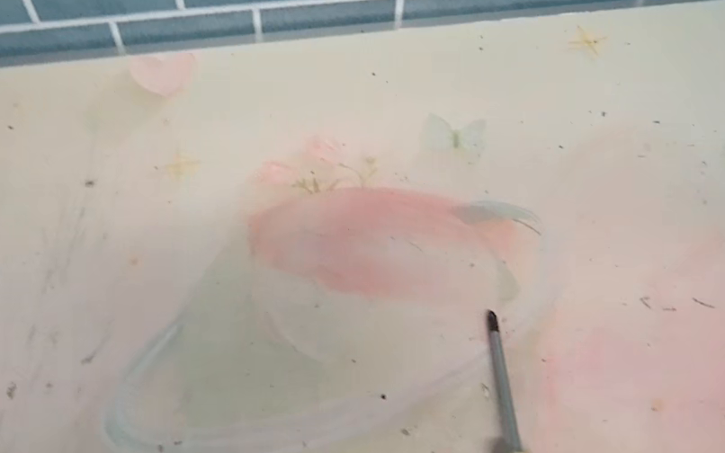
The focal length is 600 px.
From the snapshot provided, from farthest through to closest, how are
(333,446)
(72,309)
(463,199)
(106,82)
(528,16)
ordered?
(528,16), (106,82), (463,199), (72,309), (333,446)

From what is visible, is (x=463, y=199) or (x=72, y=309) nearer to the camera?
(x=72, y=309)

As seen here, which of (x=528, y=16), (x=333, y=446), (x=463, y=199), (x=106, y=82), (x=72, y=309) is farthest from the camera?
(x=528, y=16)

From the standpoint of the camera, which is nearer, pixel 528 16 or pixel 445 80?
pixel 445 80

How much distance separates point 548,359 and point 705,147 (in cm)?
19.3

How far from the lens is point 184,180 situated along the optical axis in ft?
1.296

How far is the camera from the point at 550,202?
0.396 metres

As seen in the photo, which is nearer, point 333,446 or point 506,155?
point 333,446

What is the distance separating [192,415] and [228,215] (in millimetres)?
115

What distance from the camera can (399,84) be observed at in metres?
0.447

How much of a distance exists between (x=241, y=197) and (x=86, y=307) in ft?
0.362

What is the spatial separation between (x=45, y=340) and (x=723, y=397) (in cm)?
35.8

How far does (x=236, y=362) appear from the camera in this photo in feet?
1.091

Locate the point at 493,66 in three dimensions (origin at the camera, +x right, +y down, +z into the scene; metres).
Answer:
(0.097, -0.114, 0.460)

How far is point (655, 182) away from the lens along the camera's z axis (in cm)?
40.7

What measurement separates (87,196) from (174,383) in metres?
0.139

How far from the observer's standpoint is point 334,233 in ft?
1.237

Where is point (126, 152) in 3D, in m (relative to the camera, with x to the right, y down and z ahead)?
(-0.167, -0.048, 0.406)

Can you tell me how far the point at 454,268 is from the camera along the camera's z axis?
0.369 metres

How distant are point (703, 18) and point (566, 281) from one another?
283 millimetres

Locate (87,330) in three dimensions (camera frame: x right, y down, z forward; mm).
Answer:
(-156, 54, 337)

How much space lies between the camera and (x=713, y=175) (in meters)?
0.414

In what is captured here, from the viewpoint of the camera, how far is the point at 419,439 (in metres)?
0.320
